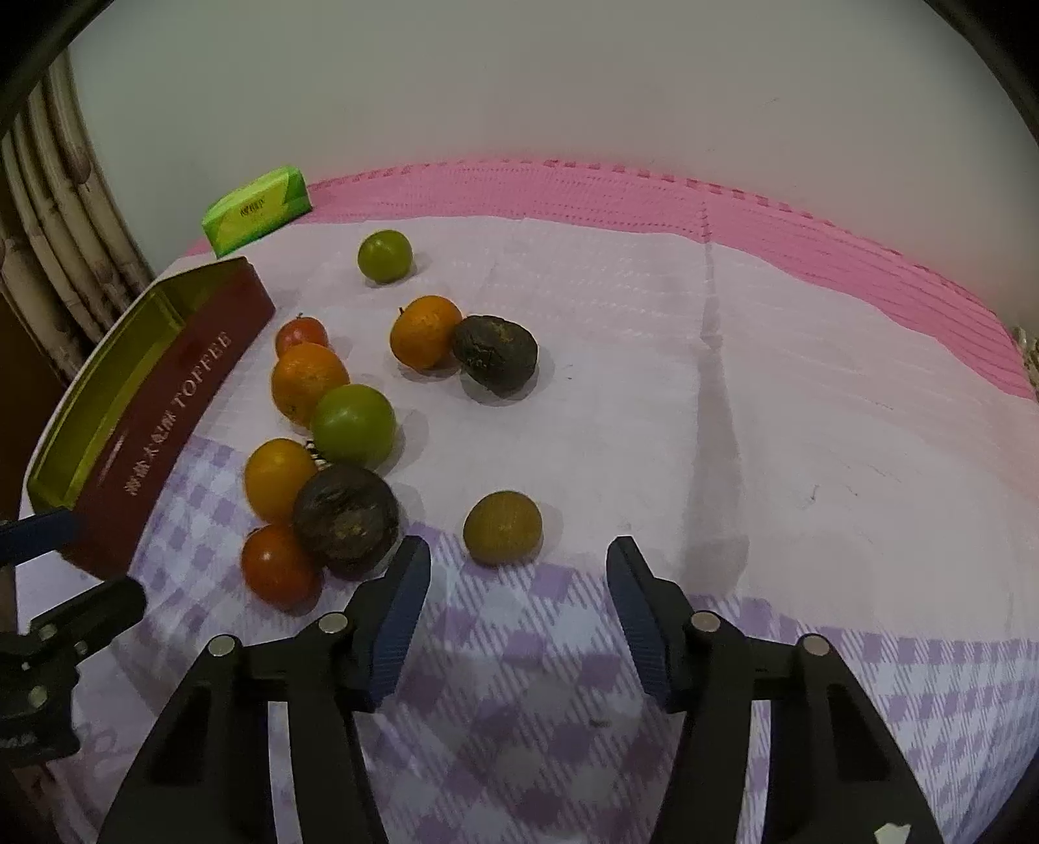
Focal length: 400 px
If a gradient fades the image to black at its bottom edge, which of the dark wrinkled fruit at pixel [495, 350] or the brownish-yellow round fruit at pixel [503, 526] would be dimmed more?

The brownish-yellow round fruit

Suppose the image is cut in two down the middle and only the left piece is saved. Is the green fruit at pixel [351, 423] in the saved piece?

Yes

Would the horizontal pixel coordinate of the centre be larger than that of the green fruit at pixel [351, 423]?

Yes

